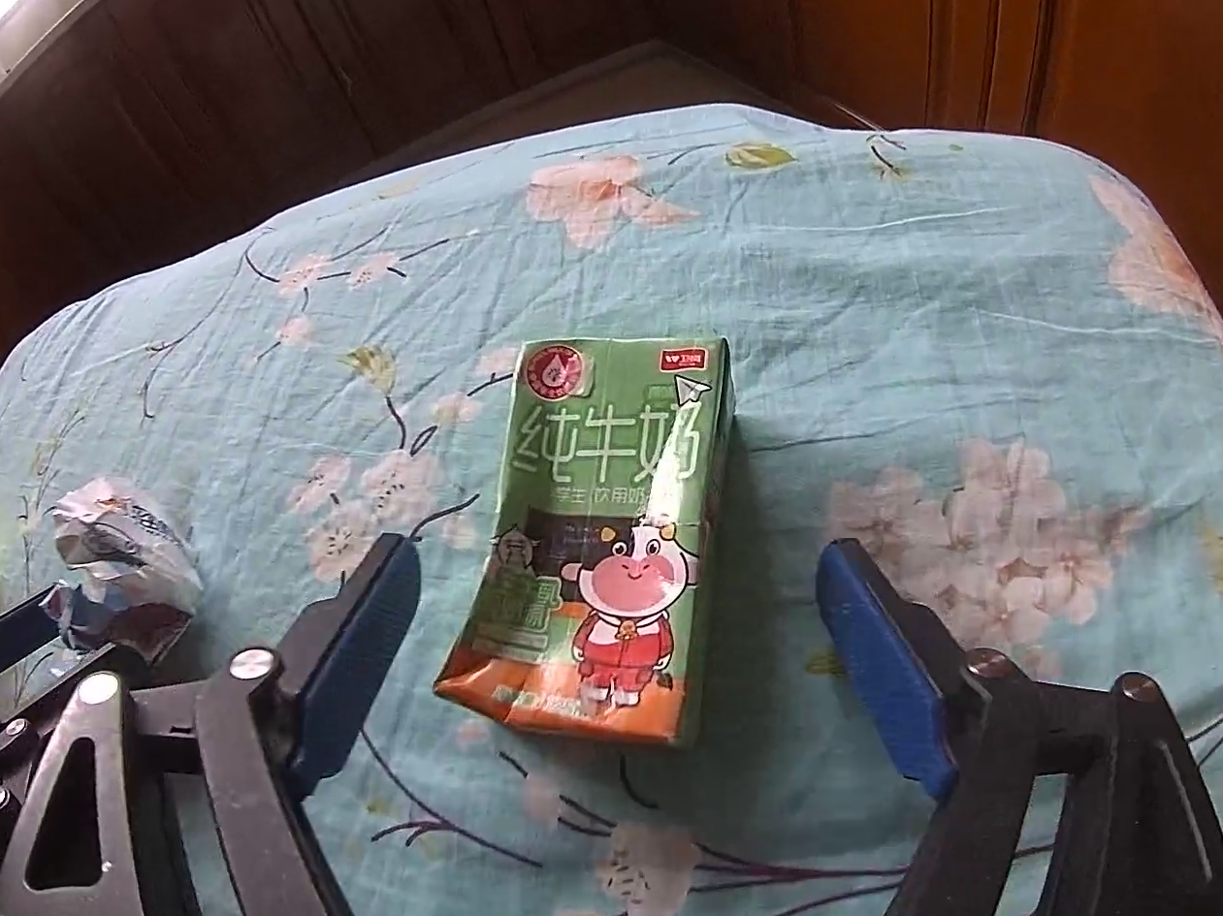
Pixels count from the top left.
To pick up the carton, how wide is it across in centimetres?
About 3.9 cm.
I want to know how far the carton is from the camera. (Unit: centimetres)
Approximately 9.2 cm.
